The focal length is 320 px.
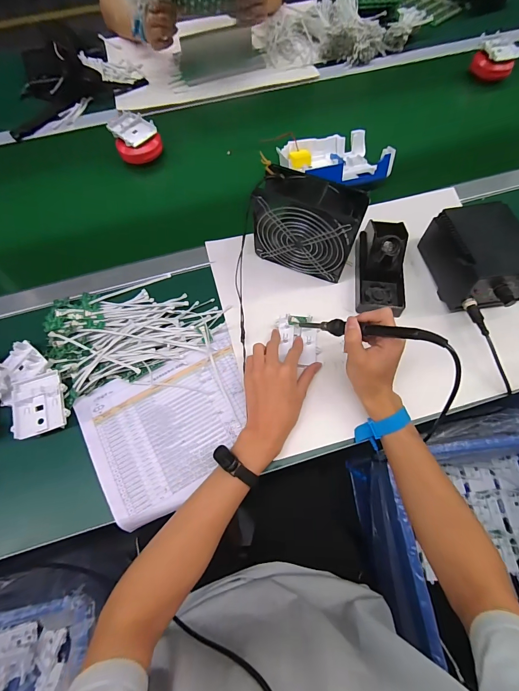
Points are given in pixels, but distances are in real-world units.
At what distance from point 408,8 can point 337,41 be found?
224mm

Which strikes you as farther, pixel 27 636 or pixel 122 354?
pixel 27 636

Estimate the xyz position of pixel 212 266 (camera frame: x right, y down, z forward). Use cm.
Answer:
(-8.1, -13.5, 55.0)

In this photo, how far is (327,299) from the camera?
53.3 cm

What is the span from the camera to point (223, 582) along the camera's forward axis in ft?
1.615

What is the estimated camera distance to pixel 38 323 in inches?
19.70

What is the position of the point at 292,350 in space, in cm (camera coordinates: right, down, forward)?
(4.6, 0.7, 45.0)

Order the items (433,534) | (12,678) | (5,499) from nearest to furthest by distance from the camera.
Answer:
1. (433,534)
2. (5,499)
3. (12,678)

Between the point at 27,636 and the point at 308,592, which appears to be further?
the point at 27,636

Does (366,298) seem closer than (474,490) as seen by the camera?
Yes

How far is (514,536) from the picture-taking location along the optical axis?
0.689 metres

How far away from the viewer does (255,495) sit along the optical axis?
0.674 metres

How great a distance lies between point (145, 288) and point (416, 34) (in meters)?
0.883

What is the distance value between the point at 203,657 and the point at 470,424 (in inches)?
23.30

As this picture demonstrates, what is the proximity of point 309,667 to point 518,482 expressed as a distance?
678mm

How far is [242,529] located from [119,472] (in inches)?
13.16

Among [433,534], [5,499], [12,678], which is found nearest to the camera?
[433,534]

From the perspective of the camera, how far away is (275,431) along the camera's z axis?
1.317 ft

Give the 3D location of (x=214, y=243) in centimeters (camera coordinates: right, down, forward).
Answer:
(-7.7, -17.5, 55.0)

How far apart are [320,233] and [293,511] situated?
0.566m

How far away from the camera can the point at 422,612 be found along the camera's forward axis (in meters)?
0.494

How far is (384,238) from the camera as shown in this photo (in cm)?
48.2

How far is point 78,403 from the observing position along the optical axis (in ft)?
1.498
